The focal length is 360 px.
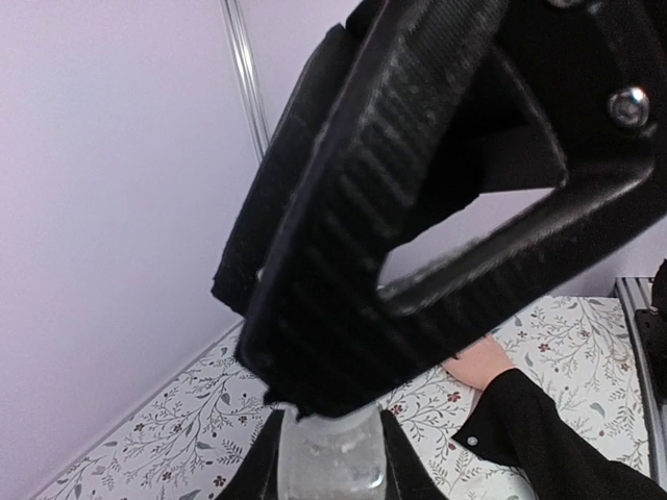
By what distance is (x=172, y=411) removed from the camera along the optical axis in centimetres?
48.5

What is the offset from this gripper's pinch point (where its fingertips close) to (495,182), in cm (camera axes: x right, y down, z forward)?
(4.7, -7.0, 0.0)

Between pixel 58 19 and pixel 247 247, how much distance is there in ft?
2.047

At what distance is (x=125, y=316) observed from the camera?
522 millimetres

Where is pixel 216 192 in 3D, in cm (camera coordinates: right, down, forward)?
(-23.2, -10.8, 69.4)

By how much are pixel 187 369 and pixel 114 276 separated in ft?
0.702

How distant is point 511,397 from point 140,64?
75.8 cm

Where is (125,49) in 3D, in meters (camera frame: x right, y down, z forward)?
(-0.360, -0.345, 0.488)

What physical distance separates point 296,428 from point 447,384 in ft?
1.422

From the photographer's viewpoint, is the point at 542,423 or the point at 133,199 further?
the point at 133,199

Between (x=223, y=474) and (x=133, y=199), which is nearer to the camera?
(x=223, y=474)

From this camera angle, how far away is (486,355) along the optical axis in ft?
1.422

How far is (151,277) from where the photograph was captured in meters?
0.568

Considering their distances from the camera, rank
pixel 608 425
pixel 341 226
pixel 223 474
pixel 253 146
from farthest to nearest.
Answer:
pixel 253 146 → pixel 223 474 → pixel 608 425 → pixel 341 226

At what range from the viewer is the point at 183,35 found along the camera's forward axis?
1.934ft

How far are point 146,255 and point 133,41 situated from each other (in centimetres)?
39.1

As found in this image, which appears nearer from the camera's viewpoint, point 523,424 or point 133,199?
point 523,424

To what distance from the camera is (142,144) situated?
0.543 m

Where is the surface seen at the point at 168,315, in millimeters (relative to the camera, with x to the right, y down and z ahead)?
(-296, 127, 596)

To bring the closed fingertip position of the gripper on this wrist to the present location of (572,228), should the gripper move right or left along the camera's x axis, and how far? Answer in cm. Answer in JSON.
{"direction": "right", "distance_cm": 3.3}

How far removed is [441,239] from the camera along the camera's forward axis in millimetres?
683

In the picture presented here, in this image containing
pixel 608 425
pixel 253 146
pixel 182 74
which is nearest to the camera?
pixel 608 425

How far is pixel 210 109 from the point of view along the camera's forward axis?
0.669 metres

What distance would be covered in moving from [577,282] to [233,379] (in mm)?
657

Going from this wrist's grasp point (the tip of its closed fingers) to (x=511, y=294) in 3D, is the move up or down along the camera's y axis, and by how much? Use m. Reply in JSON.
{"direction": "up", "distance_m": 0.045}

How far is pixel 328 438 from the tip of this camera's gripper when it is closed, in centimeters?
3.4

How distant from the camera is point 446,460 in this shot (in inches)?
12.92
